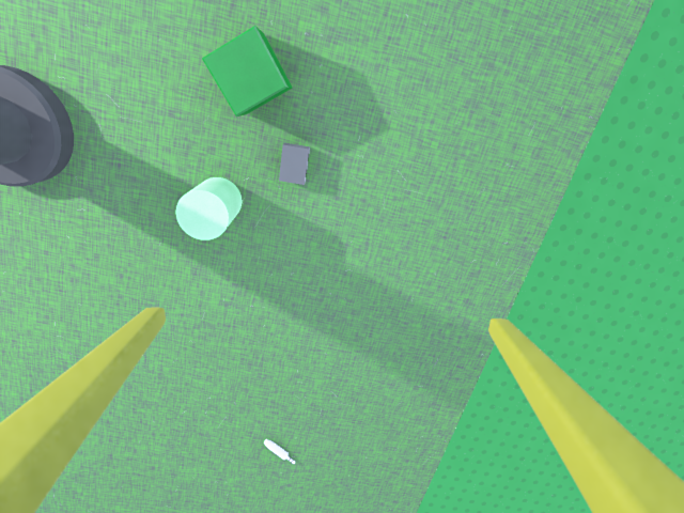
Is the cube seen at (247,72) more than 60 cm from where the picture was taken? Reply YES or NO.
NO
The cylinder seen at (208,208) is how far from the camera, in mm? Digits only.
304
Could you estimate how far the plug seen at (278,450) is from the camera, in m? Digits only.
0.452
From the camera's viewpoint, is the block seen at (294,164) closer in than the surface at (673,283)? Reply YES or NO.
YES
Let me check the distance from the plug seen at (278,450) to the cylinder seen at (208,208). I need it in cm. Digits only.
29.4
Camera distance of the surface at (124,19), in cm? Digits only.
30.1
